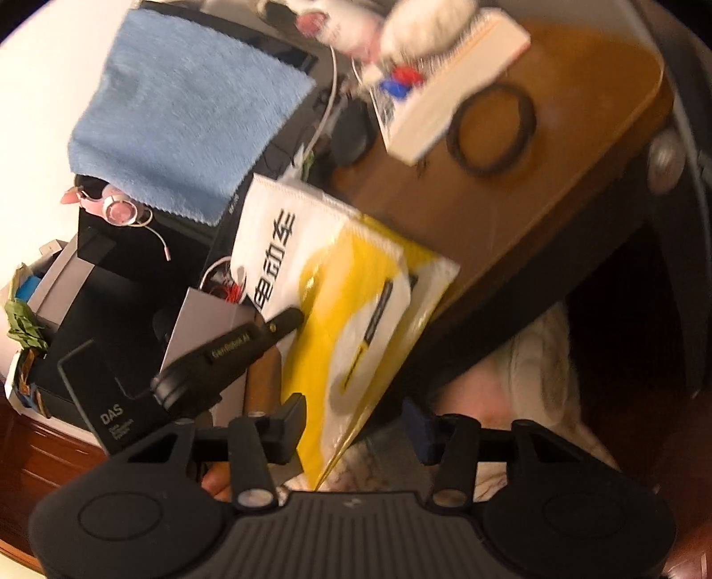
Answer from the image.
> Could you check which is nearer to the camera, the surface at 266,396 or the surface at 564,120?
the surface at 564,120
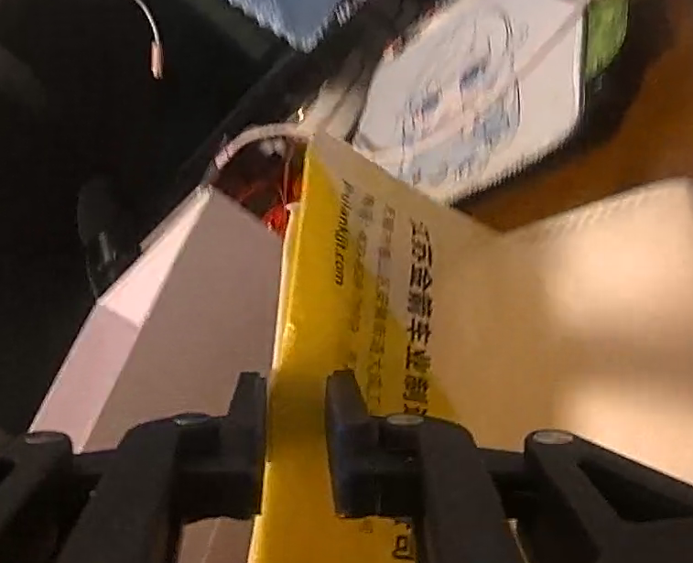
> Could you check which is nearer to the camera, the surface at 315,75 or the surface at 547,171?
the surface at 547,171
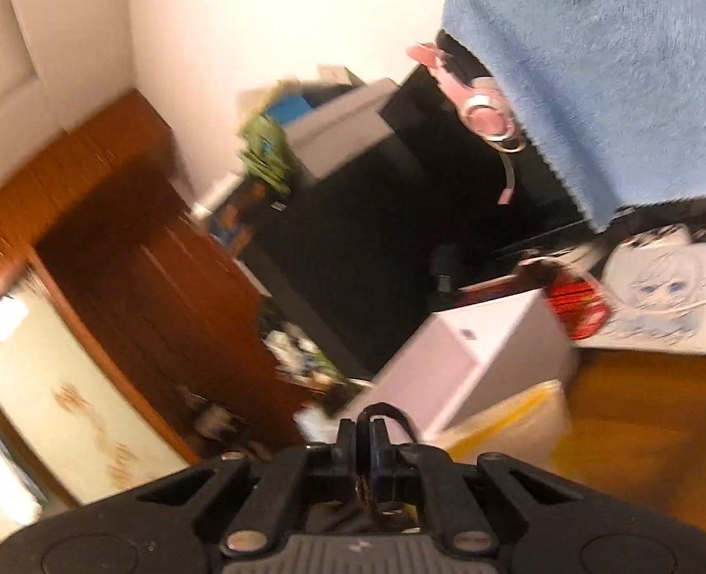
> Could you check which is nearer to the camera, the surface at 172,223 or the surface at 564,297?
the surface at 564,297
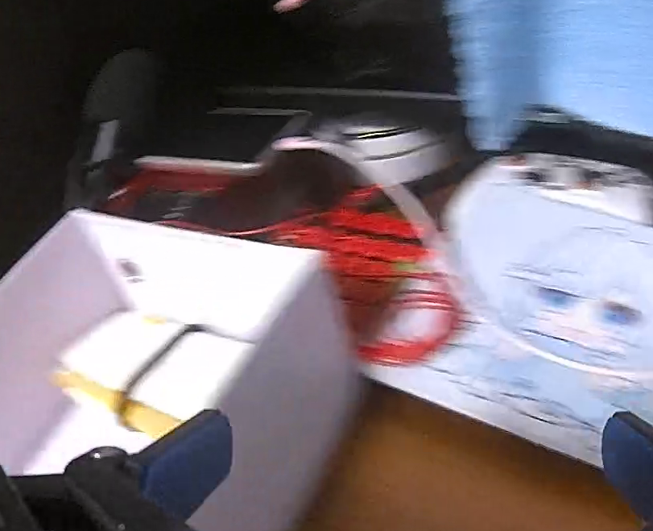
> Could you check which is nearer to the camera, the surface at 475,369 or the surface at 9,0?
the surface at 475,369
